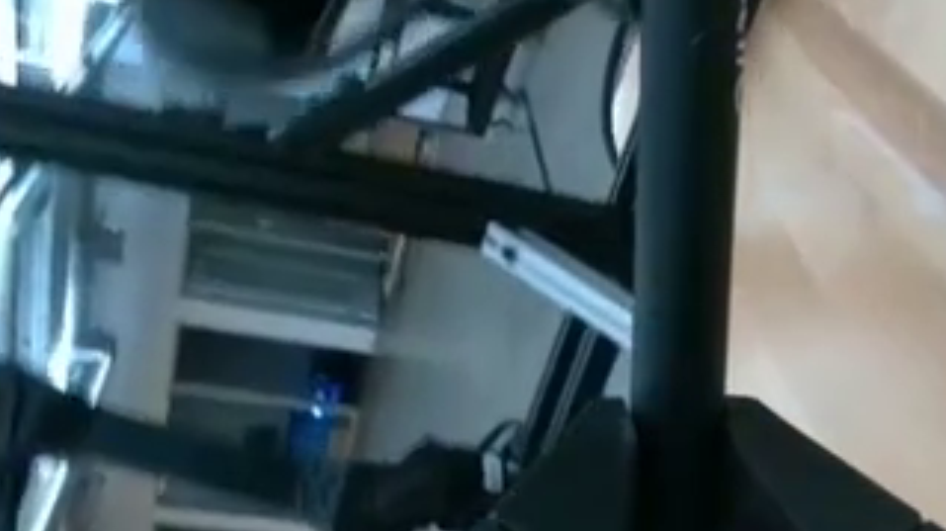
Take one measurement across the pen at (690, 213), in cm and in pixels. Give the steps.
True size ≈ 1.0 cm
Endpoints: (636, 211), (734, 216)
Size in the image = √((734 - 636)² + (216 - 211)²) = 98 px
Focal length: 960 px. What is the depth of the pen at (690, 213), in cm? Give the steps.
Depth = focal length × true size / size in the image = 960 × 1.0 / 98 = 9.8 cm
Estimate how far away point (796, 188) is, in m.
0.443
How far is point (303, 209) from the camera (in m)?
0.531
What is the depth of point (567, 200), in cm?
57.0
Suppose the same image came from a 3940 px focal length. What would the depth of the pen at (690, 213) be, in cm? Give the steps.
Depth = focal length × true size / size in the image = 3940 × 1.0 / 98 = 40.2 cm
